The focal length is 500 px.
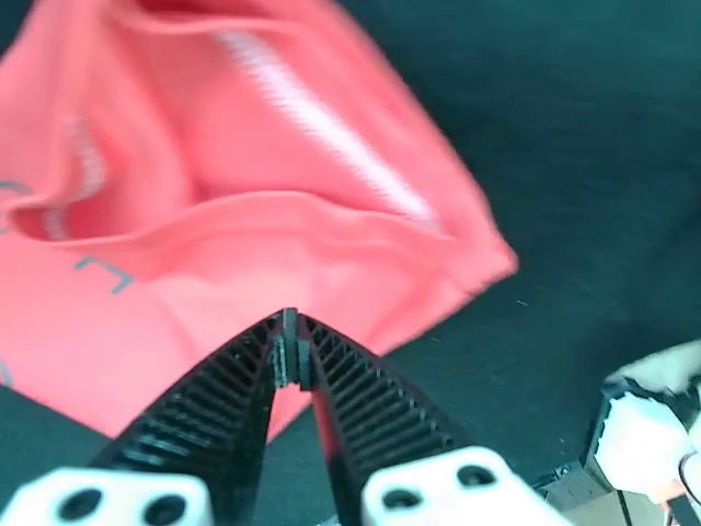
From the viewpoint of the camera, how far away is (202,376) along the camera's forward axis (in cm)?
9.9

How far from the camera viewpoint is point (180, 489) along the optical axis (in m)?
0.071

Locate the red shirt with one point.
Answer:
(220, 242)

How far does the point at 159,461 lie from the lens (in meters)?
0.078

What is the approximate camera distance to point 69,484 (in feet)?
0.234

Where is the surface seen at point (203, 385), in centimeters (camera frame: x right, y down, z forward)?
(-2.6, 2.5, 9.7)

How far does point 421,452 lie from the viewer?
0.085m

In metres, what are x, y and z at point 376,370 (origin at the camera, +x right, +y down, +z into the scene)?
(0.008, 0.024, 0.104)

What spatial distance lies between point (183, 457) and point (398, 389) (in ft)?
0.136

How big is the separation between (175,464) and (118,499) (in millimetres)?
11

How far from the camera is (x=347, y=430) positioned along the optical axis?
0.090 metres

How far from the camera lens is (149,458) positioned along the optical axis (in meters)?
0.079

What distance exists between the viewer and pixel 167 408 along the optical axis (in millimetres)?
90

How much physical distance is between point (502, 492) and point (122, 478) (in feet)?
0.183

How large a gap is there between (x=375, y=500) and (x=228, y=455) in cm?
2.5
